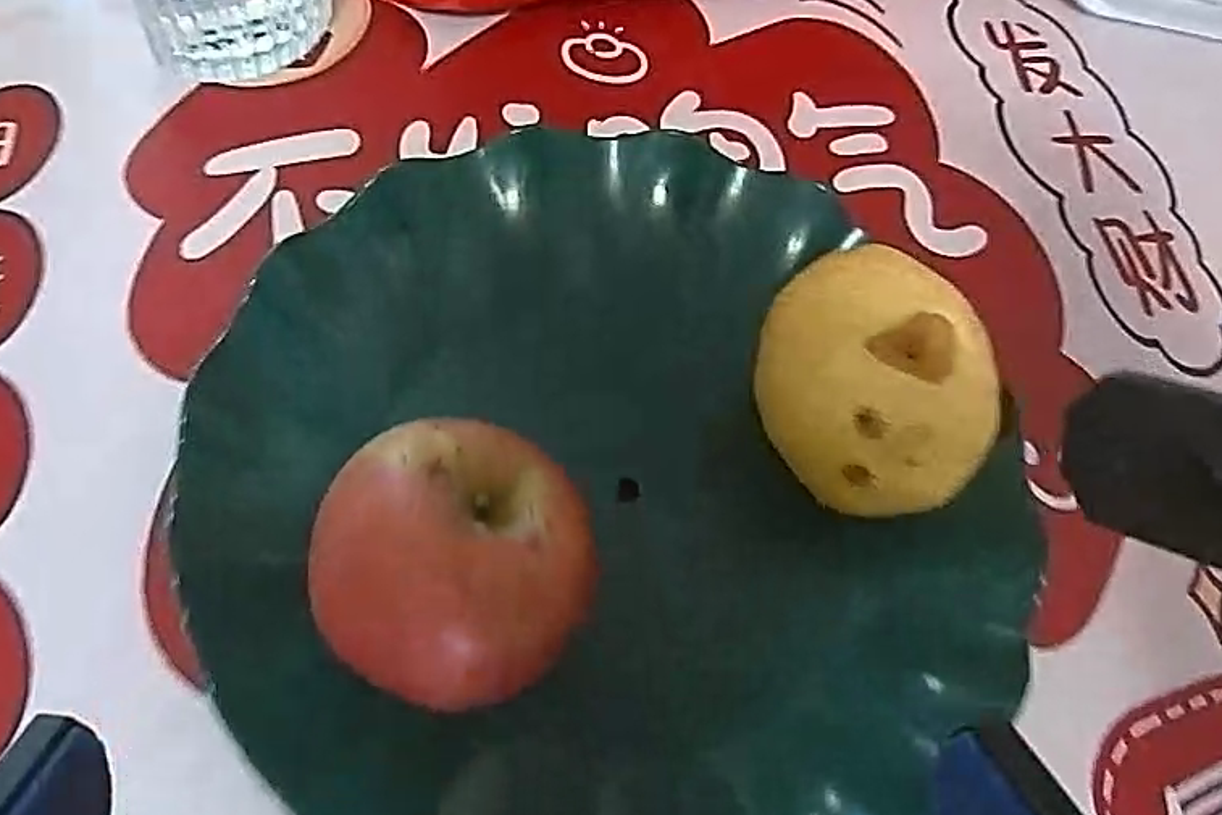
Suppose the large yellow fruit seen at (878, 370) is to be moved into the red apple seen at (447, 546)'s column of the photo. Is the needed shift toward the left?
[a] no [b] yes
b

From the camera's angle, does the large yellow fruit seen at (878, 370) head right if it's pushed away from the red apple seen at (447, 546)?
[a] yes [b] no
a

